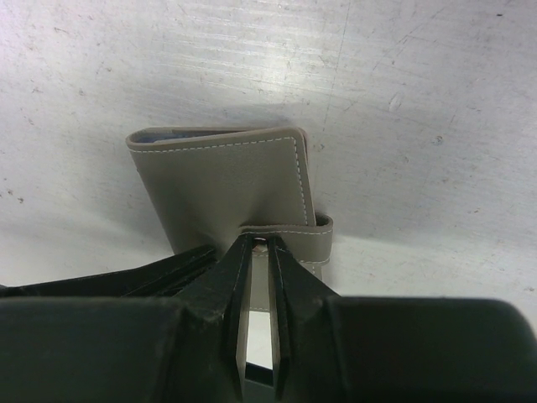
The forward distance from the fingertips along the tool axis to the grey card holder seen at (219, 184) is 1.2 cm.
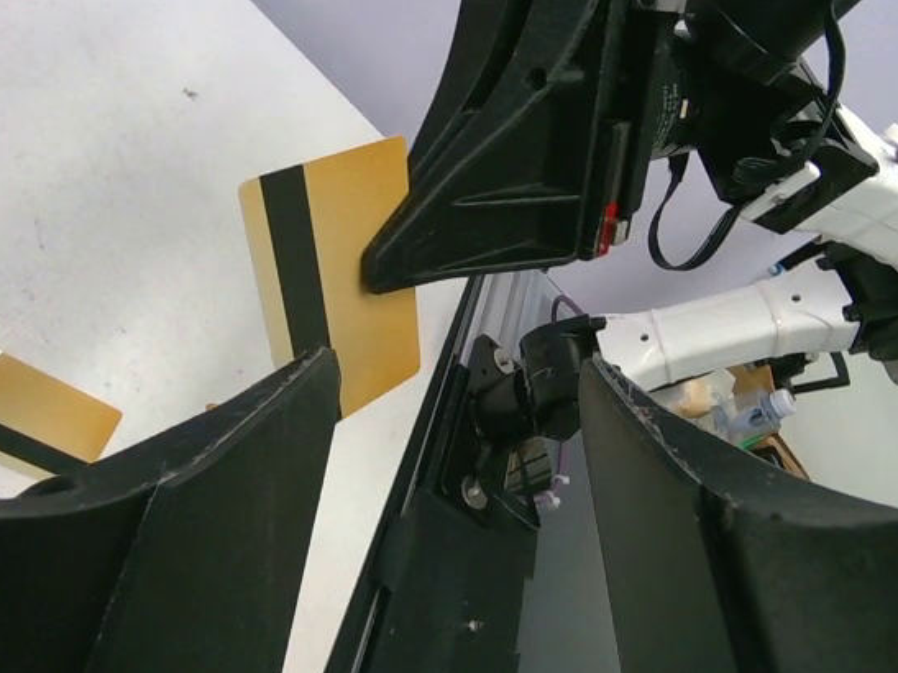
The forward distance from the fingertips along the tool axis to the gold credit card seen at (314, 214) is 4.3 cm.
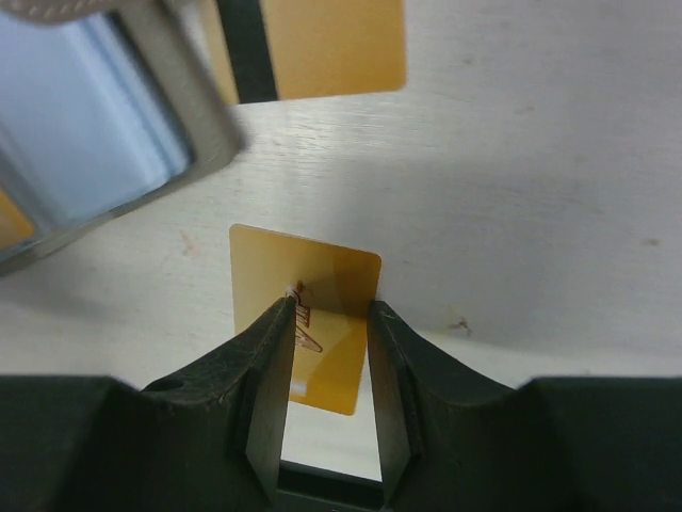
The forward distance from the fingertips along the tool axis to the gold VIP credit card seen at (275, 48) is 3.1 cm.
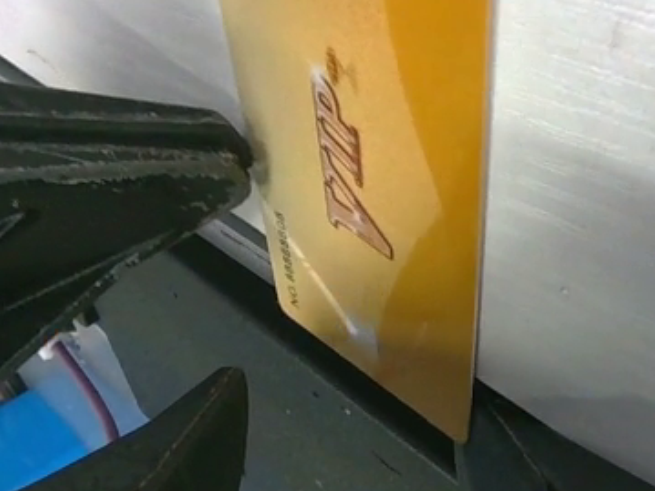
The forward distance from the fingertips along the tool axis to the gold VIP credit card seen at (358, 22) is 0.7 cm.
